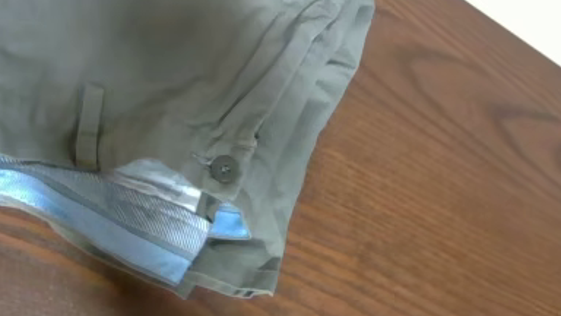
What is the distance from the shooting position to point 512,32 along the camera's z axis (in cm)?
48.3

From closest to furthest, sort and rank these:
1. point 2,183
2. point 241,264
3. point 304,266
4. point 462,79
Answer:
point 2,183, point 241,264, point 304,266, point 462,79

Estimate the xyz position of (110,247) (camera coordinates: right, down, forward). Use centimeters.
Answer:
(-8.8, 4.7, 24.9)

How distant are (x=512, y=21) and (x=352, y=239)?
0.29 metres

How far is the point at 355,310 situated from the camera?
33.3 centimetres

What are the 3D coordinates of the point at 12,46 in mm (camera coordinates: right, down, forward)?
(-136, -56, 252)

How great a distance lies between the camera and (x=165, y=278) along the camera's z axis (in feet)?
0.85

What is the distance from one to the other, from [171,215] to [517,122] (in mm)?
356

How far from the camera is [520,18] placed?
46.4 cm

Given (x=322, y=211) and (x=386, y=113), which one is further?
(x=386, y=113)

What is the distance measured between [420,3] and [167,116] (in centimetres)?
27.9

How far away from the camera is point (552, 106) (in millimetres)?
483

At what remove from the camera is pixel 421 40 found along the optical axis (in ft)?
1.40

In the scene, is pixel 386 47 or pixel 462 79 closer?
pixel 386 47

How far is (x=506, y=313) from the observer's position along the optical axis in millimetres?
389

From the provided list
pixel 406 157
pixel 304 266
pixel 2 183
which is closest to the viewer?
pixel 2 183

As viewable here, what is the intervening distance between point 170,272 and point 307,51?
0.16 meters

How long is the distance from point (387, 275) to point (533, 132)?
233mm

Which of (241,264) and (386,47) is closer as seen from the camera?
(241,264)

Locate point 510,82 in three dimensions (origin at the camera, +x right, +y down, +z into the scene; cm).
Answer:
(22.8, -7.4, 46.4)

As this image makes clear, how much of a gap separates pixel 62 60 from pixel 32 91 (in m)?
0.02

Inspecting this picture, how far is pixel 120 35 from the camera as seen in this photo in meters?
0.28

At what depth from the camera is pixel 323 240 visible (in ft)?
1.11
